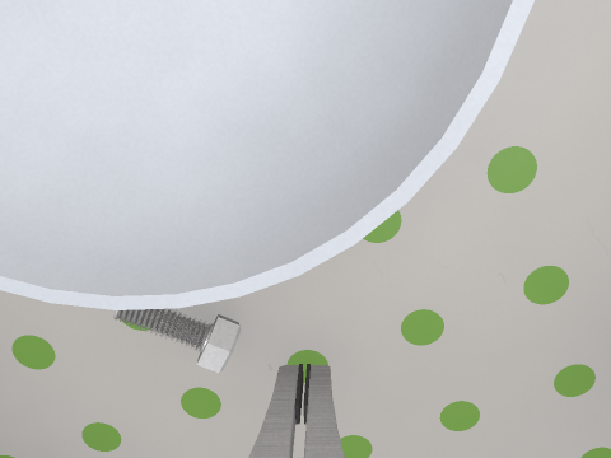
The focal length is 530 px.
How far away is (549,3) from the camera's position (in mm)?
105

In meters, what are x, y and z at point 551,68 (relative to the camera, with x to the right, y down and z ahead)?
(0.052, -0.034, 0.110)

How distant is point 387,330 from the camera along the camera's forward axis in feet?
0.457

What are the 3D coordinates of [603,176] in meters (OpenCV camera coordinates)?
(0.069, -0.012, 0.119)

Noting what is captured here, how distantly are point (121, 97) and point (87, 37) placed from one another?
0.013 m

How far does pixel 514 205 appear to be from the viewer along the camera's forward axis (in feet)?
0.404

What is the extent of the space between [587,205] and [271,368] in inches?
3.55

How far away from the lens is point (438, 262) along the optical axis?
13.0 cm

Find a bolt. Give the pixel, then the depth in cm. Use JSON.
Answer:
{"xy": [205, 337], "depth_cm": 13.2}

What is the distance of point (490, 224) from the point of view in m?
0.125

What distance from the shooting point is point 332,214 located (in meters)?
0.095

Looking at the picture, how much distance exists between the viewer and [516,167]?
0.119 meters

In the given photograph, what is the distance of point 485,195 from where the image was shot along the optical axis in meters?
0.122
